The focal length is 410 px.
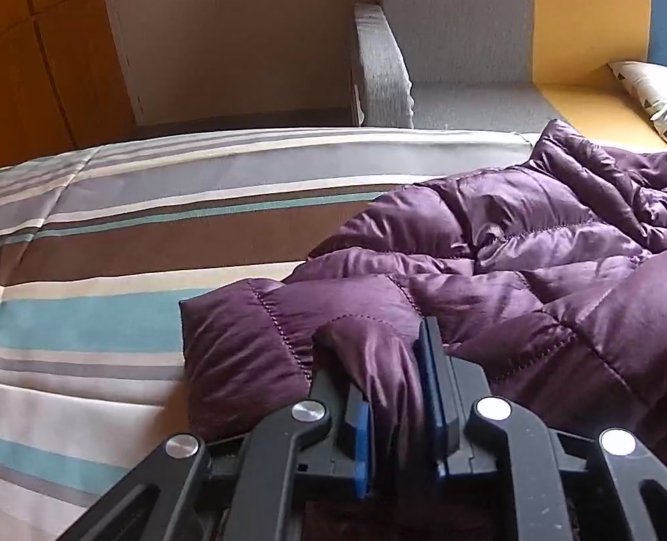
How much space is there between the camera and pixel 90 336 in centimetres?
22.4

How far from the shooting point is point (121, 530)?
0.05 meters

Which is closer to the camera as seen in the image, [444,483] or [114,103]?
[444,483]

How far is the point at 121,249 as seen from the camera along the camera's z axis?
0.899 feet

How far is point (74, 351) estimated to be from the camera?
21.8cm

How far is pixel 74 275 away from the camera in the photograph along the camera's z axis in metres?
0.26

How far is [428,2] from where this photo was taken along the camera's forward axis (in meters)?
0.73

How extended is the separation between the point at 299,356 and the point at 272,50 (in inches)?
46.42

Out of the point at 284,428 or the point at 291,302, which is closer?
the point at 284,428

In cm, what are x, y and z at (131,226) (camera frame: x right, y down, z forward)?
(-15.8, -3.1, 29.0)

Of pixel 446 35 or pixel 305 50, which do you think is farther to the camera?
pixel 305 50

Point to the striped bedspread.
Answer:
[25, 319]

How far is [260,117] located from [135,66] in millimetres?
480

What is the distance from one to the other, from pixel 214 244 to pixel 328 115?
103.5cm

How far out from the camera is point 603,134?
649 millimetres

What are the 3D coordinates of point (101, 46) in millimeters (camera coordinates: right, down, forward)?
(-769, -675, 1010)

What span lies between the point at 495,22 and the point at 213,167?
77.8cm

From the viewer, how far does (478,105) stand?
2.449 ft
